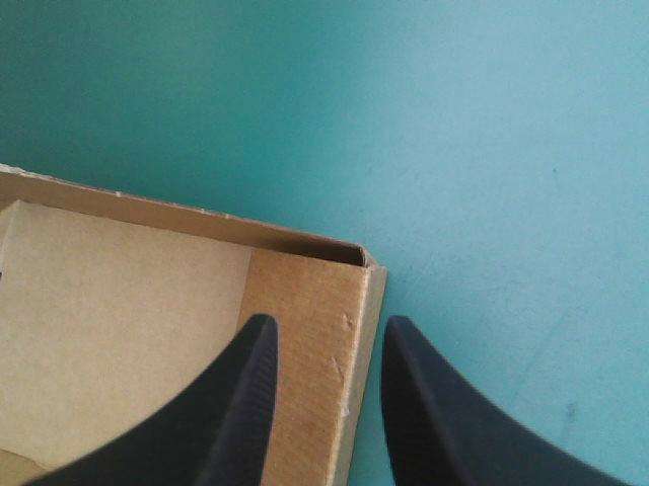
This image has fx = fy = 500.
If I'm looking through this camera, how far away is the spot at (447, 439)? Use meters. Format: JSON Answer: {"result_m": 0.071}
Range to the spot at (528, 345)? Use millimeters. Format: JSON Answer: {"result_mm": 303}
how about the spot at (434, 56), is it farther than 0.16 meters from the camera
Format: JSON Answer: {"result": true}
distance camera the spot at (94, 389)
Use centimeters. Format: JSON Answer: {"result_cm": 34.5}
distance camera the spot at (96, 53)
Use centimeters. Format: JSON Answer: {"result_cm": 39.2}
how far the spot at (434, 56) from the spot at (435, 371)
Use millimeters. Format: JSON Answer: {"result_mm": 295}
